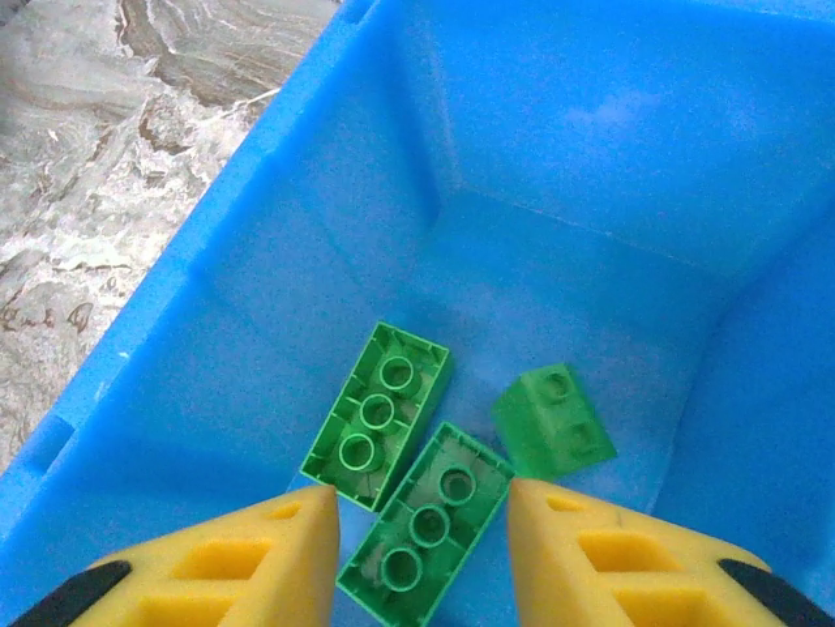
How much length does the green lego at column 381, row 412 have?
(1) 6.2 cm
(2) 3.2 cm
1

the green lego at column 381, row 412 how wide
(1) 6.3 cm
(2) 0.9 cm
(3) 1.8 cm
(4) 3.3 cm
4

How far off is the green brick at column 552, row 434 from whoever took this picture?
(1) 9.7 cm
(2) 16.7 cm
2

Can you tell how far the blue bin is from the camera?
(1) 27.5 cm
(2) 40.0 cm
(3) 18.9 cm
3

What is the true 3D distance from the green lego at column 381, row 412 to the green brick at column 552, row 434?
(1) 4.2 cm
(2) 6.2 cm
2

